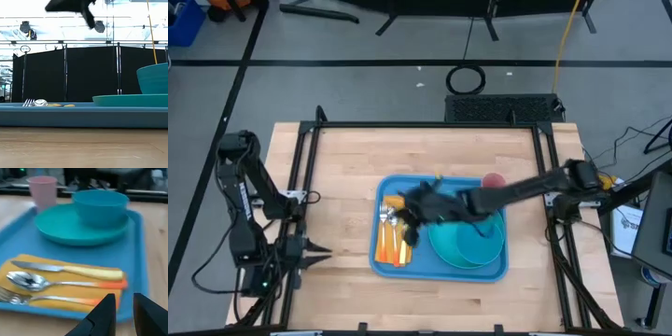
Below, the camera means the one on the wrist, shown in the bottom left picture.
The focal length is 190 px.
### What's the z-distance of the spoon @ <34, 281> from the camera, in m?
0.315

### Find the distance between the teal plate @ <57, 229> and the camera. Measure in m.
0.503

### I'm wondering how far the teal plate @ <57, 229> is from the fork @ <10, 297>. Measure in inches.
10.1

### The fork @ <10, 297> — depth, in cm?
29.5

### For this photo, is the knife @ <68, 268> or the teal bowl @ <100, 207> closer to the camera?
knife

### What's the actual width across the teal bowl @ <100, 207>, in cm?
12.3

